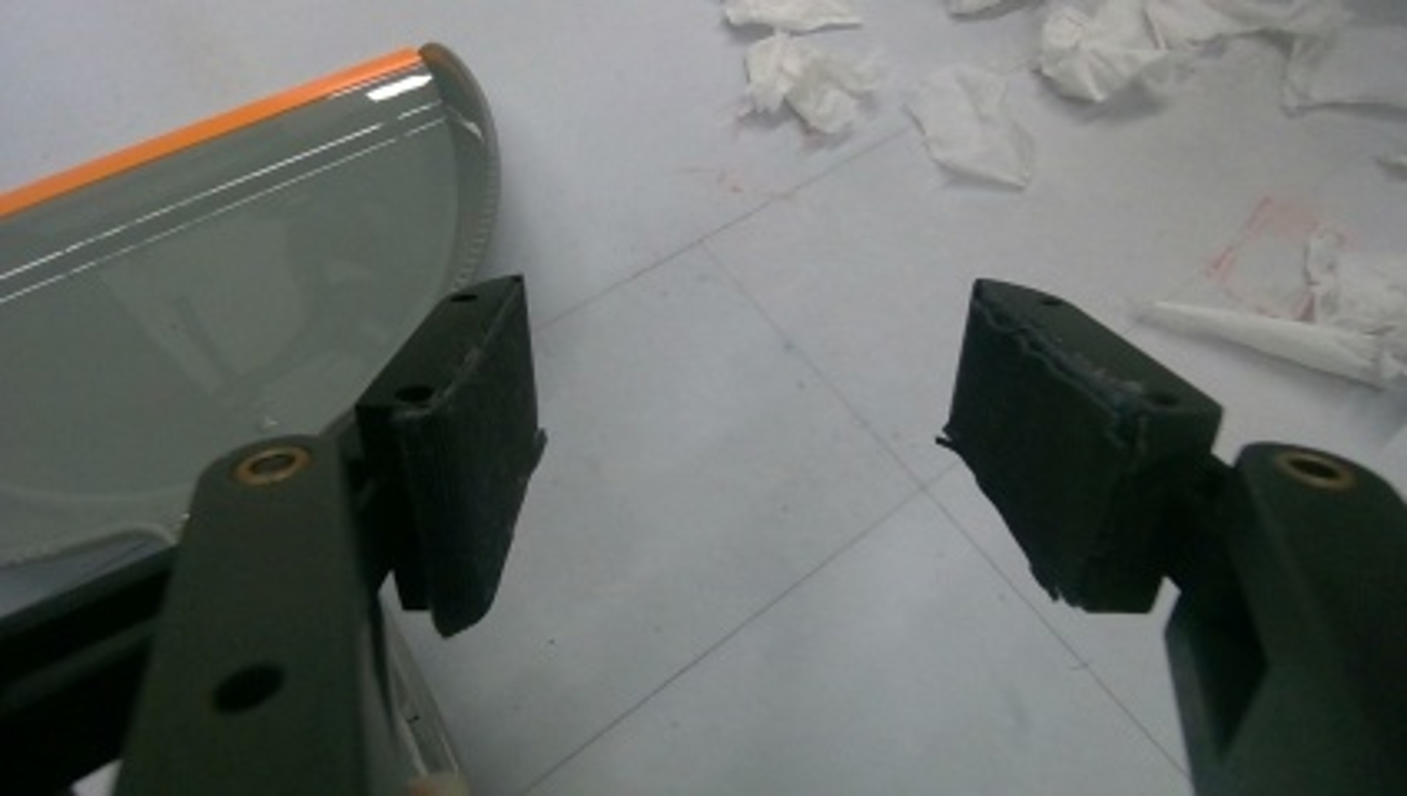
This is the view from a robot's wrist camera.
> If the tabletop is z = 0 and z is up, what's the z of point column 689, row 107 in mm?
0
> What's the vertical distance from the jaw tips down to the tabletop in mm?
68
